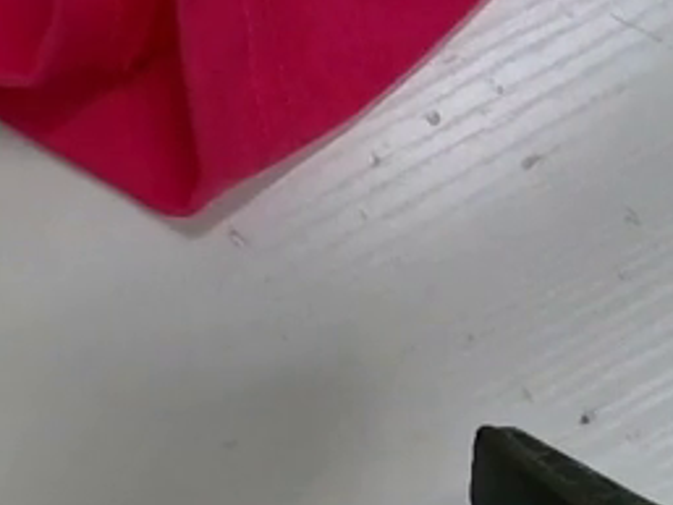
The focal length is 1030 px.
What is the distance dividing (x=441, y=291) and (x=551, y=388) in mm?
27

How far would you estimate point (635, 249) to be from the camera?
0.646ft

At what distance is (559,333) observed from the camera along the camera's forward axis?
19.5 cm

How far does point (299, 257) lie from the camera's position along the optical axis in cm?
19.8

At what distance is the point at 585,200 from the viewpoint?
0.199 meters

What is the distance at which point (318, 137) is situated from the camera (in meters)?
0.198

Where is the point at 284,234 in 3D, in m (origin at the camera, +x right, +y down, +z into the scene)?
(-0.010, -0.003, 0.199)

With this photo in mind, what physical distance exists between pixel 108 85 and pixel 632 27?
0.327ft

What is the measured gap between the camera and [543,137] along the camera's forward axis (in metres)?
0.201

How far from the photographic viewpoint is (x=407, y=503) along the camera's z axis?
19.1cm

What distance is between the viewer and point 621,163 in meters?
0.200

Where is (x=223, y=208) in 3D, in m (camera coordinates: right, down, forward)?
(-0.022, -0.009, 0.200)

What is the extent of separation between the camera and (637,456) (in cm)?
19.1

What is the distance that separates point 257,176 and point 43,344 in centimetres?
5.4

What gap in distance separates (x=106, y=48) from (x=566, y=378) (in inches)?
4.21

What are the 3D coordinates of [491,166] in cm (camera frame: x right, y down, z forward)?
(2.8, -1.6, 20.0)

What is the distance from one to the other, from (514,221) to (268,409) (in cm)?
5.8

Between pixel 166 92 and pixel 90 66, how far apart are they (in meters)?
0.016
